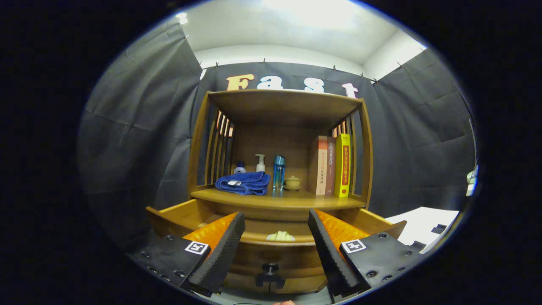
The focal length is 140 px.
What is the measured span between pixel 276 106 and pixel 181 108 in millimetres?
1105

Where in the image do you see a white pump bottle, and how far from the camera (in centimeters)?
(261, 162), 75.8 centimeters

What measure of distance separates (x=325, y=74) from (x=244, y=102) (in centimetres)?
146.1

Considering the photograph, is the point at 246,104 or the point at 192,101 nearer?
the point at 246,104

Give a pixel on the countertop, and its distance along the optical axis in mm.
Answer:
[296,200], 468 mm

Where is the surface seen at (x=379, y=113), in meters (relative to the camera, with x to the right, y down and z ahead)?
(1.216, -0.597, 1.192)

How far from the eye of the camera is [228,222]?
117 mm

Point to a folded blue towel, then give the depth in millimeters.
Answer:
[243,182], 521 millimeters

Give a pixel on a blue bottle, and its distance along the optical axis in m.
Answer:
(278, 172), 0.732 m

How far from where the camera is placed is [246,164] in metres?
0.80

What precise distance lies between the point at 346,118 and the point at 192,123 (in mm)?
1297

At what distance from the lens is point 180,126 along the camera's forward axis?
105.0 centimetres

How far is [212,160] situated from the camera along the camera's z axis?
1.874 feet

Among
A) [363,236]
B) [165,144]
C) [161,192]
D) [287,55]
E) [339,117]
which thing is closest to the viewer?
[363,236]

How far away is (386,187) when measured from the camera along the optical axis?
3.327 feet

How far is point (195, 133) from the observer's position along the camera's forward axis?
1.359ft

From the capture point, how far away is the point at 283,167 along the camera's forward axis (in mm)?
734

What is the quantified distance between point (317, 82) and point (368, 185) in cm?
144.2

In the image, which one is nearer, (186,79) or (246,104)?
(246,104)

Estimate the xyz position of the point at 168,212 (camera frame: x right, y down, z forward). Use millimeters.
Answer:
(-277, 162, 252)

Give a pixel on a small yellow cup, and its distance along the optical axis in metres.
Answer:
(292,182), 0.684 metres

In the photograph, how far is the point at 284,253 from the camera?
7.32 inches
